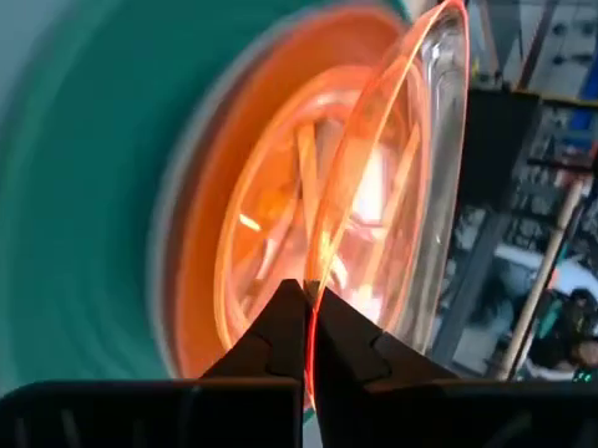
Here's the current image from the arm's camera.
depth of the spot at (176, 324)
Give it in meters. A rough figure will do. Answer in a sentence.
The z-distance from the camera to the spot at (176, 324) is 0.15 metres.

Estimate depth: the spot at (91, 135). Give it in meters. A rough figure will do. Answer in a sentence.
The spot at (91, 135) appears at a camera distance of 0.13 metres.

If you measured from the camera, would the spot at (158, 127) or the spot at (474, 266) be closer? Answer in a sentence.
Between the spot at (158, 127) and the spot at (474, 266), the one more in the foreground is the spot at (158, 127).

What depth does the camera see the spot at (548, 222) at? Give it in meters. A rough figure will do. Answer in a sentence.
Relative to the camera, the spot at (548, 222) sits at a depth of 2.31 metres.

